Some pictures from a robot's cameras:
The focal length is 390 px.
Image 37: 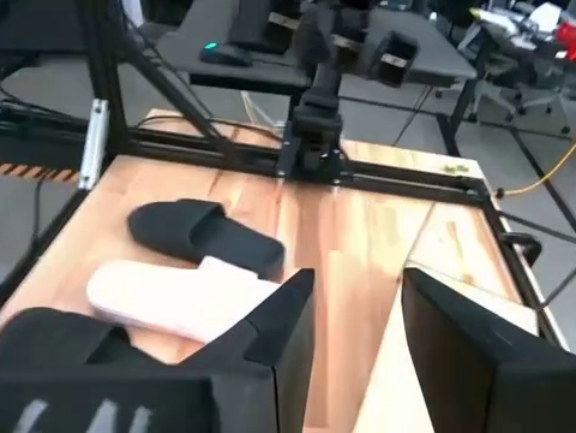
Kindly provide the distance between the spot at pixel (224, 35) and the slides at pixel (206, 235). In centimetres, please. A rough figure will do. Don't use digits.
Seventy-two centimetres.
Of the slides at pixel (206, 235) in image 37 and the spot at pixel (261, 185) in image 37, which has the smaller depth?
The slides at pixel (206, 235) in image 37.
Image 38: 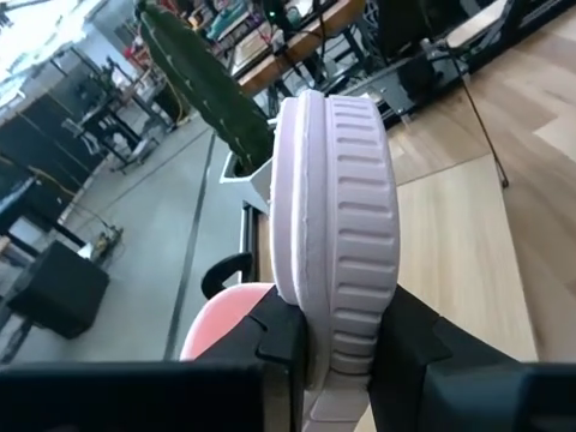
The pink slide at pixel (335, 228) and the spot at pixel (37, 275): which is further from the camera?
The spot at pixel (37, 275).
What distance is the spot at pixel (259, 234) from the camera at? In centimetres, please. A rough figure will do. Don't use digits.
Sixty-eight centimetres.
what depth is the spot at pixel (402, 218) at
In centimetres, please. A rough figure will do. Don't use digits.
Forty-three centimetres.
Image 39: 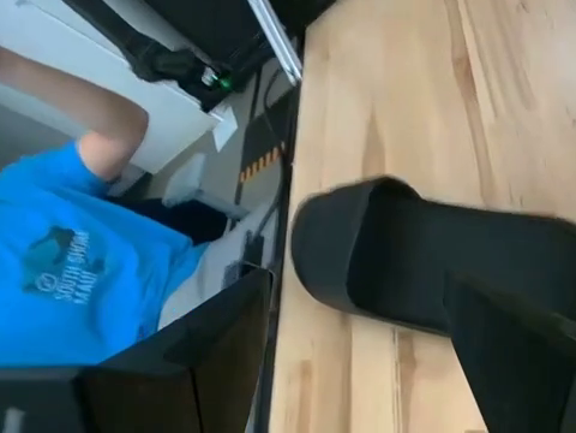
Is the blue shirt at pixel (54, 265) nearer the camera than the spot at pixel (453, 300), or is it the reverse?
The spot at pixel (453, 300).
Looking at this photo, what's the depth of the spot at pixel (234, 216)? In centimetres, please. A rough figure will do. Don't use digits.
One hundred thirteen centimetres.
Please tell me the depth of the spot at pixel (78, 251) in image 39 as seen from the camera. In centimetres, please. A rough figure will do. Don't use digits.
Eighty-eight centimetres.
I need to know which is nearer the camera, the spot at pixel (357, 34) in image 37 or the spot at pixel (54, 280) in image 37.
The spot at pixel (357, 34) in image 37.
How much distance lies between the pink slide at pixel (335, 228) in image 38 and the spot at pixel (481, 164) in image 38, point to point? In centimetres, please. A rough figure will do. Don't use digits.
Thirty-nine centimetres.
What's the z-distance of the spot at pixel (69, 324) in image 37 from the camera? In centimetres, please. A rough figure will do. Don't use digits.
Forty-four centimetres.
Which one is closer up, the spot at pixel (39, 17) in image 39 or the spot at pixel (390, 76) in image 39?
The spot at pixel (390, 76) in image 39.
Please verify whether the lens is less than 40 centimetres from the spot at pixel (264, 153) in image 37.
No.
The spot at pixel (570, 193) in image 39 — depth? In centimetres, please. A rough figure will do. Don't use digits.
Twenty-two centimetres.
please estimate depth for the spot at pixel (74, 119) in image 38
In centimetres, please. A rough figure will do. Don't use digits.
Five hundred seven centimetres.
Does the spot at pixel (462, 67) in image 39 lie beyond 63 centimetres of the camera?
No.
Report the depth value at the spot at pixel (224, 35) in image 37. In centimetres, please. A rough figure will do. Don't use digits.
One hundred seven centimetres.
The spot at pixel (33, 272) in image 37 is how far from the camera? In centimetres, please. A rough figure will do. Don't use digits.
Fifty-five centimetres.
